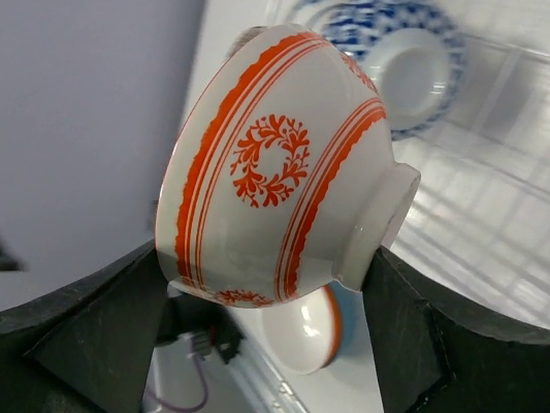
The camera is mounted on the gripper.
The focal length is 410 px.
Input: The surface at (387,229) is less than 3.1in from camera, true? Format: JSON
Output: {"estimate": false}
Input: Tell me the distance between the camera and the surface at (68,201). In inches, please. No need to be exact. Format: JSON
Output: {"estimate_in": 31}
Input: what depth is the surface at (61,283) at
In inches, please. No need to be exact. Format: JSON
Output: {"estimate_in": 34}
